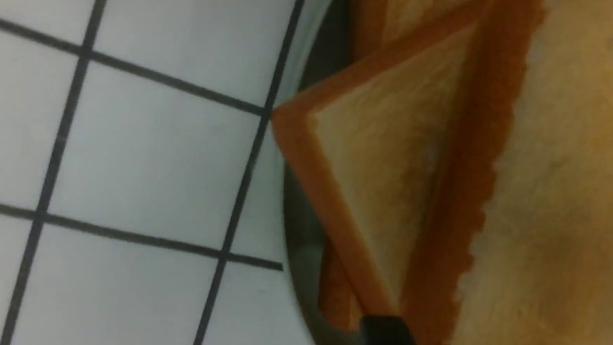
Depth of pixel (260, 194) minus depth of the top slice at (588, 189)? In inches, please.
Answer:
1.8 inches more distance.
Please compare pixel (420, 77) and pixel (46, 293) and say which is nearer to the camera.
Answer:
Pixel (420, 77) sits closer.
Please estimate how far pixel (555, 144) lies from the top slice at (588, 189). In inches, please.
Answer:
Roughly 0.5 inches.
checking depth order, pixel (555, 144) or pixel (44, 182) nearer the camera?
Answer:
Pixel (555, 144).
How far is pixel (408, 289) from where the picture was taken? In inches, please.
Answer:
Somewhere near 5.2 inches.
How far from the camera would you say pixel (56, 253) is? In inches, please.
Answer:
It's roughly 6.1 inches from the lens.
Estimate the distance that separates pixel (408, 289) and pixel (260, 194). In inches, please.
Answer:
Around 2.3 inches.
